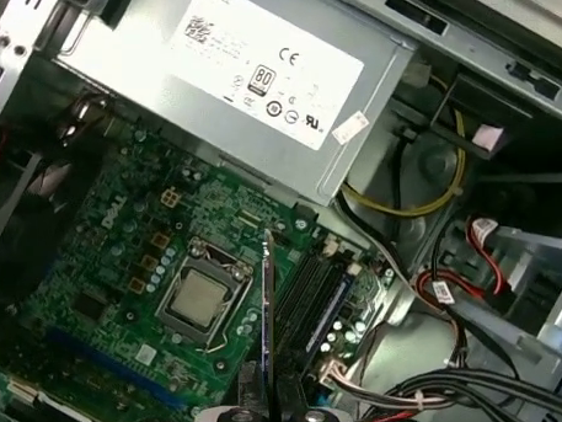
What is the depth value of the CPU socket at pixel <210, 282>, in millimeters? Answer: 346 millimeters
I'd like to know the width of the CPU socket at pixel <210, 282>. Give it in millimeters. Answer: 48 millimeters
